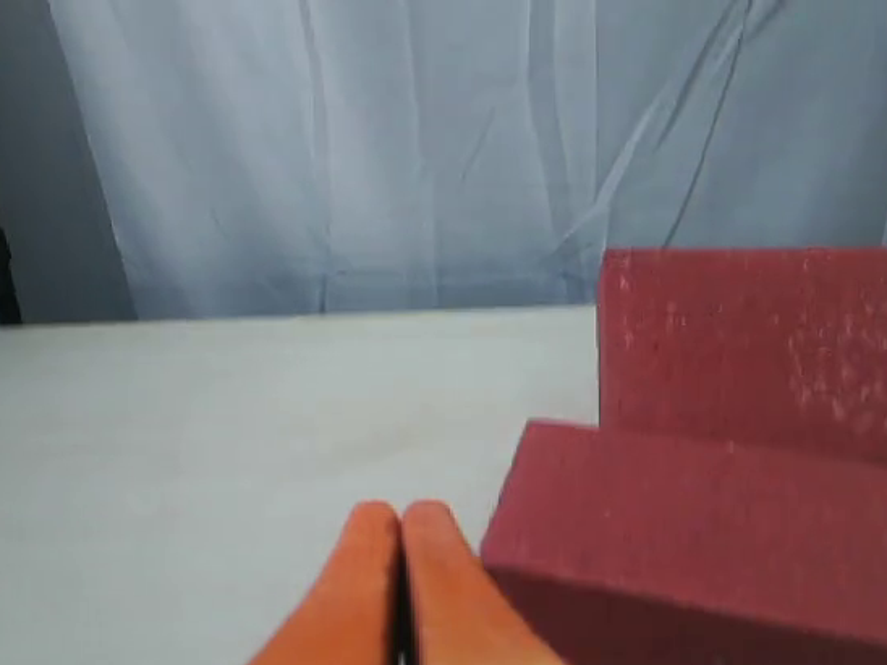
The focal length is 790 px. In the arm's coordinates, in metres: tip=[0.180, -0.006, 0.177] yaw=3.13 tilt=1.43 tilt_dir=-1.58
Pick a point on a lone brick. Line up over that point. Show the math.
Lone brick: at (701, 583)
Spot straight below the gripper: below the picture
Gap right in the picture ≈ 0.122 m
Gap up in the picture ≈ 0.150 m
Picture right, in the arm's axes = (cos(yaw), sin(yaw)) = (cos(3.13), sin(3.13)) = (-1.000, 0.012)
Picture up, in the arm's axes = (-sin(yaw), cos(yaw)) = (-0.012, -1.000)
Move = gap right × picture right + gap up × picture up = 0.122 × (-1.000, 0.012) + 0.150 × (-0.012, -1.000) = (-0.124, -0.149) m
Target = tip + move = (0.180, -0.006) + (-0.124, -0.149) = (0.056, -0.155) m
Distance to move = √((-0.124)² + (-0.149)²) = 0.194 m
Lined up already (within 0.02 m)? 0.194 ≥ 0.02, so no
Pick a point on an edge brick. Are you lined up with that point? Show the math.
Edge brick: at (758, 358)
Spot straight below the gripper: below the picture
Gap right in the picture ≈ 0.200 m
Gap up in the picture ≈ 0.296 m
Picture right, in the arm's axes = (cos(yaw), sin(yaw)) = (cos(3.13), sin(3.13)) = (-1.000, 0.012)
Picture up, in the arm's axes = (-sin(yaw), cos(yaw)) = (-0.012, -1.000)
Move = gap right × picture right + gap up × picture up = 0.200 × (-1.000, 0.012) + 0.296 × (-0.012, -1.000) = (-0.204, -0.294) m
Target = tip + move = (0.180, -0.006) + (-0.204, -0.294) = (-0.024, -0.300) m
Distance to move = √((-0.204)² + (-0.294)²) = 0.358 m
Lined up (within 0.02 m)? 0.358 ≥ 0.02, so no
